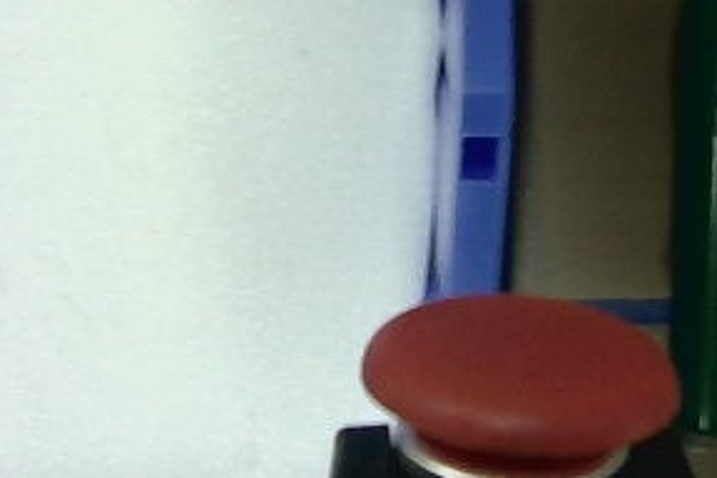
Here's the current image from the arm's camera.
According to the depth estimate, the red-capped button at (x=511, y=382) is 14.6 centimetres from the camera.
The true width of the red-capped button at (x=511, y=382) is 4.1 centimetres.
